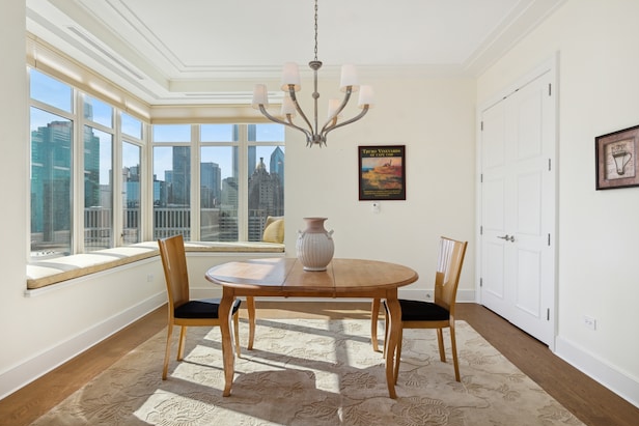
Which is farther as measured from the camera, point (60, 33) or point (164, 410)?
point (60, 33)

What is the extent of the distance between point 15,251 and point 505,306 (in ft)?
13.7

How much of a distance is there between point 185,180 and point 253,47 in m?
2.23

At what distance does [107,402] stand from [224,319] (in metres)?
0.80

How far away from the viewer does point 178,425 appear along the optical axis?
6.19 ft

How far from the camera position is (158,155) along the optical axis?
16.8 feet

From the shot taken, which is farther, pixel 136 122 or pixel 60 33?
pixel 136 122

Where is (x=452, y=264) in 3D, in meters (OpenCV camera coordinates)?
(0.90, 0.35, 2.46)

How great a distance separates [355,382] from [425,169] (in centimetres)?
287

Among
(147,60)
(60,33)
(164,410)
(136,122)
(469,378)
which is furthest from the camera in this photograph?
(136,122)

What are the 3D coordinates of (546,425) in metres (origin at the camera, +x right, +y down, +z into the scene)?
(1.18, 1.11, 1.89)

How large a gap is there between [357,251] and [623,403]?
2.79 m

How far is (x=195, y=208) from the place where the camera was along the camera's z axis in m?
5.11

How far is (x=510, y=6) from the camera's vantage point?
2992 millimetres

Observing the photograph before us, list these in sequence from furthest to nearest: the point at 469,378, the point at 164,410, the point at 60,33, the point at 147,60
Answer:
the point at 147,60 → the point at 60,33 → the point at 469,378 → the point at 164,410

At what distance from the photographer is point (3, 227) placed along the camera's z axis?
2.21 meters

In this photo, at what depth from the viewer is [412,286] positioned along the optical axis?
4.50 m

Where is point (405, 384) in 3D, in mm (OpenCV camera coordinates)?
(554, 1108, 2351)

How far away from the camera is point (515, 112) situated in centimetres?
356

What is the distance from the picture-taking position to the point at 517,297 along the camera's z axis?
11.6 ft

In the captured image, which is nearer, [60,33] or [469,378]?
[469,378]

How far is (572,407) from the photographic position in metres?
2.07

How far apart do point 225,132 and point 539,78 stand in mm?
3792
